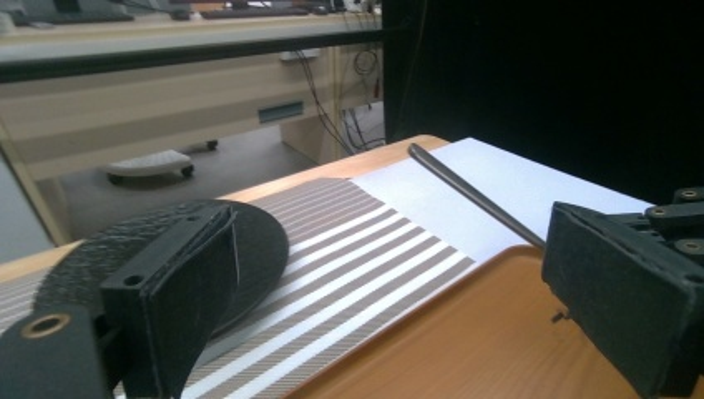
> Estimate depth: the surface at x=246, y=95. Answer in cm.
about 142.8 centimetres
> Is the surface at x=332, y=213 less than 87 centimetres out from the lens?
yes
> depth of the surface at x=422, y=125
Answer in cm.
about 159.2 centimetres
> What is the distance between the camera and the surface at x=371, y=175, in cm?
about 52.0 centimetres
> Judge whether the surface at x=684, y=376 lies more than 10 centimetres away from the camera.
no
